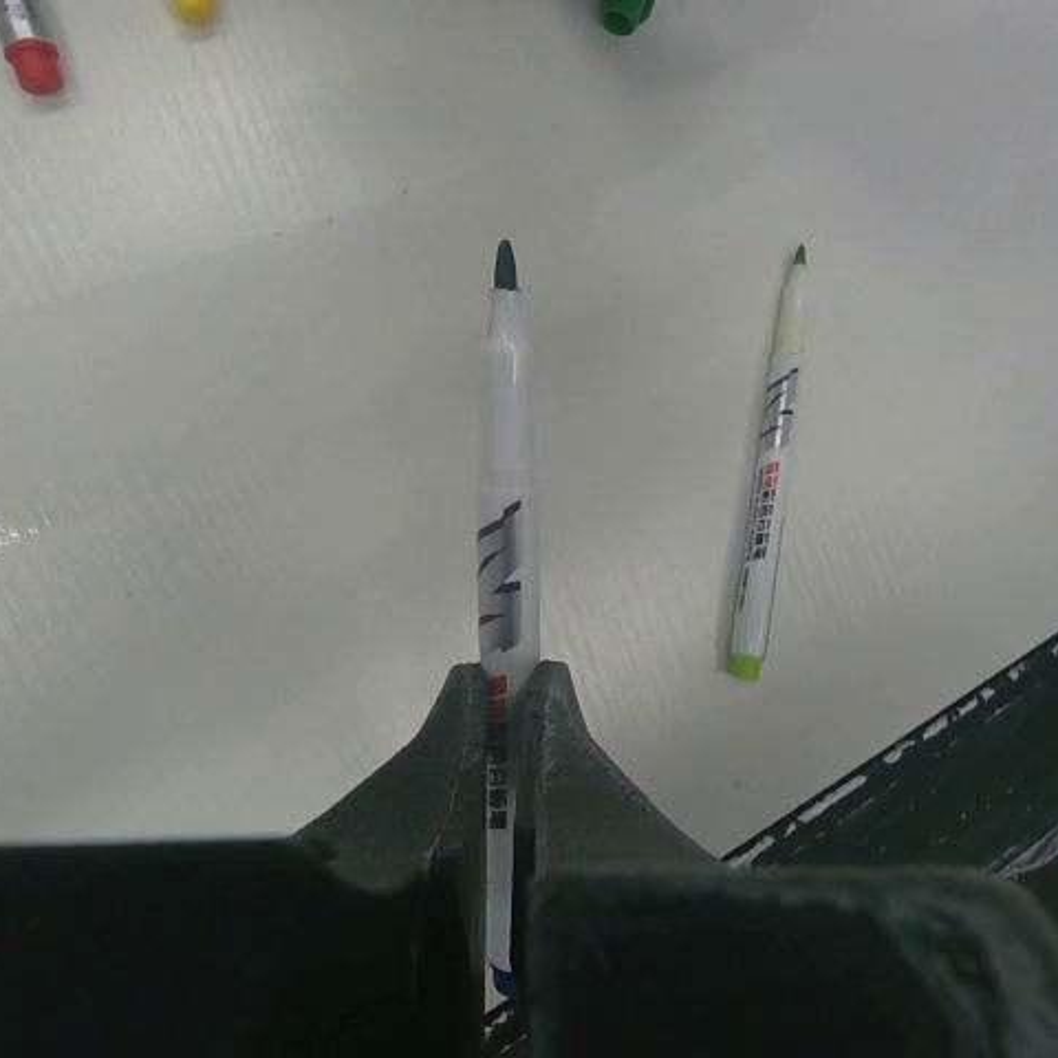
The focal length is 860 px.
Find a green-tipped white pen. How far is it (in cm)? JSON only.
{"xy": [768, 483], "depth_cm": 26.0}
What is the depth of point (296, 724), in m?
0.216
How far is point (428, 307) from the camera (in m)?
0.226
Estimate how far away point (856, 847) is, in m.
0.282
